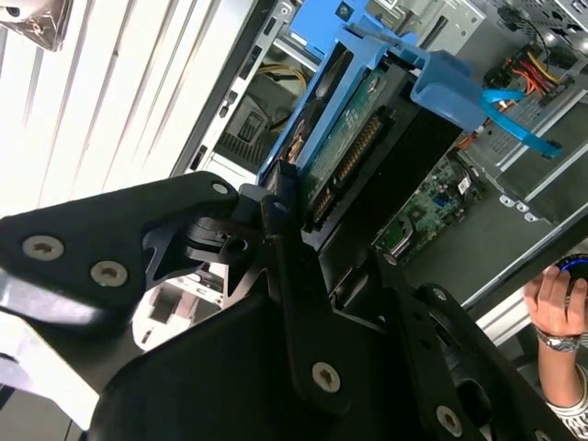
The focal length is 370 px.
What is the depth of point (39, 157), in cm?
50.4
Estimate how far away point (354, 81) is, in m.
0.135
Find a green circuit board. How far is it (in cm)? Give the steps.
Location: (358, 110)
Opposite edges: (301, 199), (383, 71)
Span in pixels = √((383 − 301)² + (199 − 71)²) = 152 px
Actual span ≈ 5.3 cm
Distance = focal length × actual span ÷ span in pixels = 370 × 5.3 ÷ 152 = 12.9 cm
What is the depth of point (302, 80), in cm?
38.7
